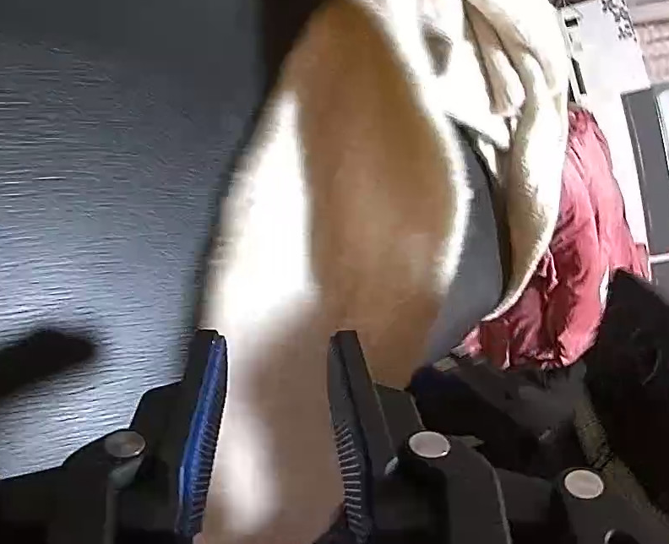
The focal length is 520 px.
Q: What is the distance between the point at <122, 469> and the point at <545, 197>, measured point to point, in cm? Round it.
A: 50
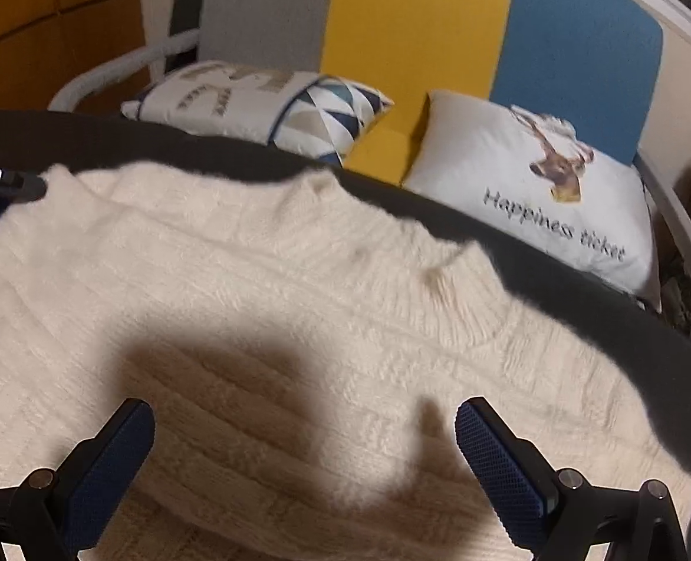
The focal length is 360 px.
Q: What is the distance between the point at <208, 366> and the point at <542, 148>, measured point to point, in cm? Round it.
A: 62
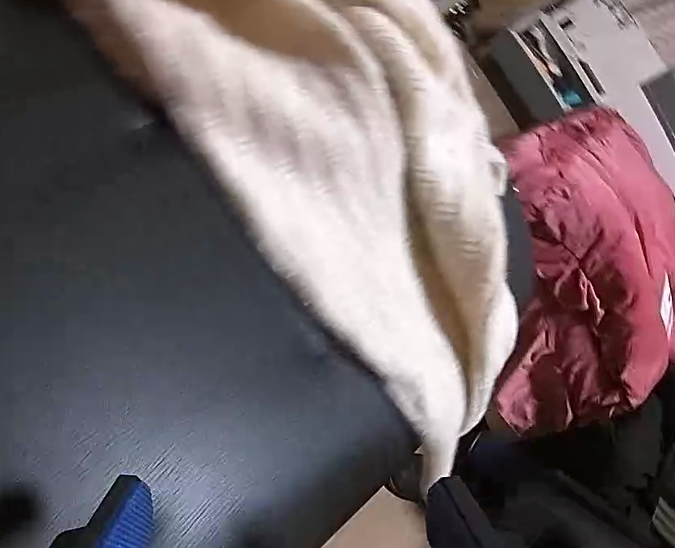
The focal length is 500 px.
Q: What is the distance between the point at <181, 60> and the point at <243, 307>, measured point to point, in cm? Round it.
A: 13
